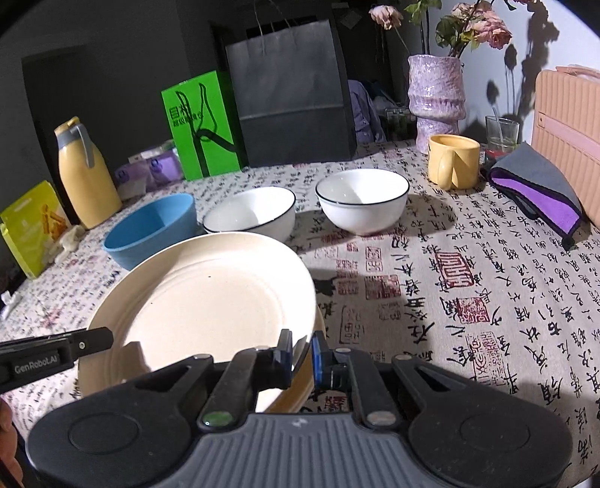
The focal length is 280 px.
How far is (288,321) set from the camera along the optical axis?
17.5 cm

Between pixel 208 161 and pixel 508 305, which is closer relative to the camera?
pixel 508 305

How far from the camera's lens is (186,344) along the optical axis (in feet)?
0.610

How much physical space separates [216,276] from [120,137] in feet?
11.328

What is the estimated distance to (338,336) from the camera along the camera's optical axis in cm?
23.7

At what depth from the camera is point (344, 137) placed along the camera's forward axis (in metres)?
0.561

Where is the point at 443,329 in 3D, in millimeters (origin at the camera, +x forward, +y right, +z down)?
(219, 125, 51)

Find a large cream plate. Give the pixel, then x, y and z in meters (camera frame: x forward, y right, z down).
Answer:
(210, 300), at (0.210, -0.071, 0.023)

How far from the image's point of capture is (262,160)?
0.655m

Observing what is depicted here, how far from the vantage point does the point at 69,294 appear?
0.377 m

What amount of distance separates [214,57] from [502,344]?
395.1cm

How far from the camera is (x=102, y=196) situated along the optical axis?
612mm

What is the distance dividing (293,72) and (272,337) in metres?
0.574

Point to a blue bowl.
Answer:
(154,229)

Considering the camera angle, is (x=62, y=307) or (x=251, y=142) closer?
(x=62, y=307)

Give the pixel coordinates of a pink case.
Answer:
(570, 131)

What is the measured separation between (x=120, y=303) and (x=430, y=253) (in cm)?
32.3

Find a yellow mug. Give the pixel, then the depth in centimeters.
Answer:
(452,161), 36.5 centimeters

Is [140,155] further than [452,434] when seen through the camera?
Yes

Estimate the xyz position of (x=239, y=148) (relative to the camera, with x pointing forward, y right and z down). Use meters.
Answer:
(0.663, -0.160, -0.319)

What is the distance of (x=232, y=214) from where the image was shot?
37.6 centimetres

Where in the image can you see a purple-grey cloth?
[536,188]
